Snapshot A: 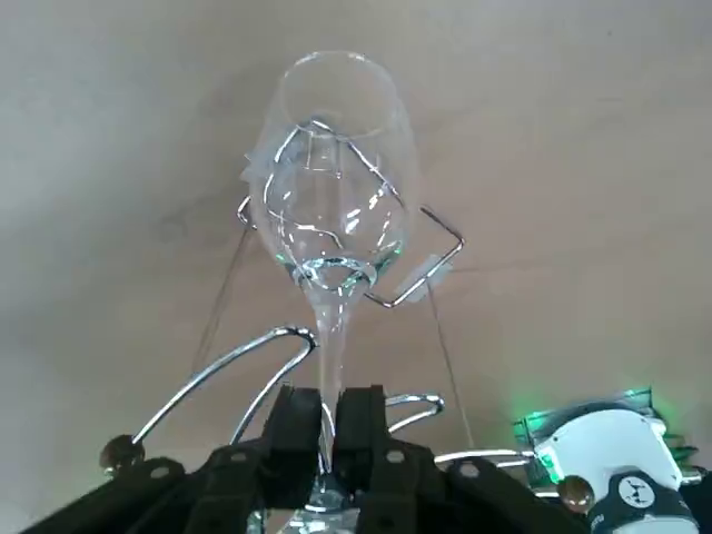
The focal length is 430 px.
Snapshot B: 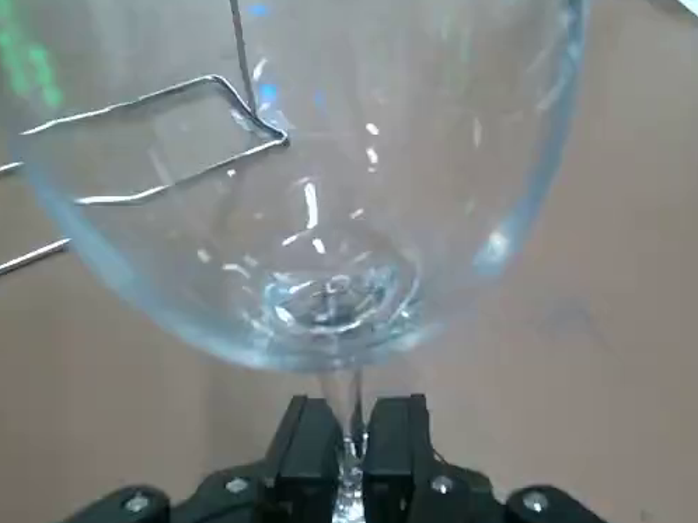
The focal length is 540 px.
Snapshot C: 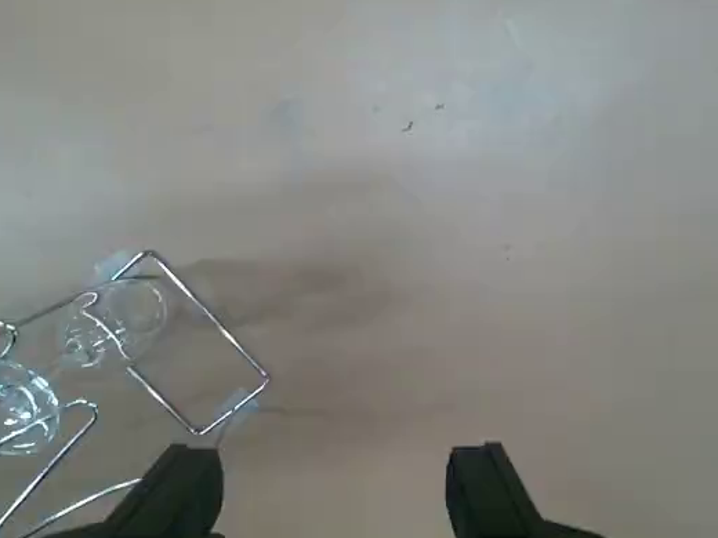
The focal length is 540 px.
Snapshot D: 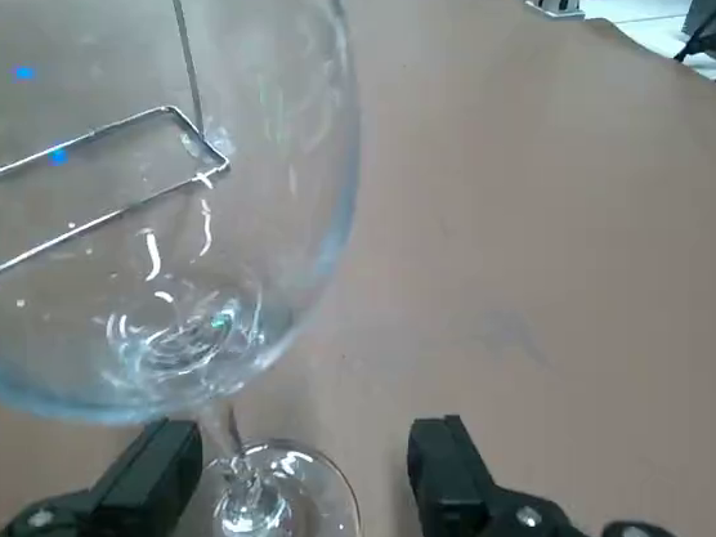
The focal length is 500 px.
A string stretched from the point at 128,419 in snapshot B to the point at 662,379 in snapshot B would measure 20.6 centimeters.
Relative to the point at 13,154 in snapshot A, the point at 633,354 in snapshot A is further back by 18.7 centimeters.
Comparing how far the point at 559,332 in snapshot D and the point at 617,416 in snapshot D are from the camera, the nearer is the point at 617,416 in snapshot D.
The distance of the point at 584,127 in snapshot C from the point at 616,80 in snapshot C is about 5.2 centimeters.
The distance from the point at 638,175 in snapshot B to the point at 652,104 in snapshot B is 10.9 centimeters.
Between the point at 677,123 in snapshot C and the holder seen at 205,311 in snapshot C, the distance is 52.6 centimeters.
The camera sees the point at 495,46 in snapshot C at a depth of 51.5 centimeters.
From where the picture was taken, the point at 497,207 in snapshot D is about 31.4 centimeters away.
